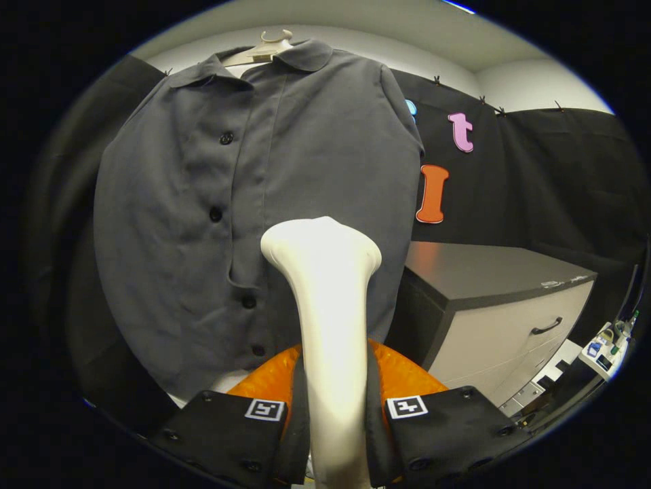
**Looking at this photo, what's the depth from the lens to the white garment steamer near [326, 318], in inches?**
4.5

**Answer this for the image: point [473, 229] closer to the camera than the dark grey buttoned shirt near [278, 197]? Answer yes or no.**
no

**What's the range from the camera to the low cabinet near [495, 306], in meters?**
0.196

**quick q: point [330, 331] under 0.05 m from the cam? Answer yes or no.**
no

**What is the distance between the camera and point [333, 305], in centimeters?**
12.0

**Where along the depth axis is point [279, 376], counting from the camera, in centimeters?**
9.1

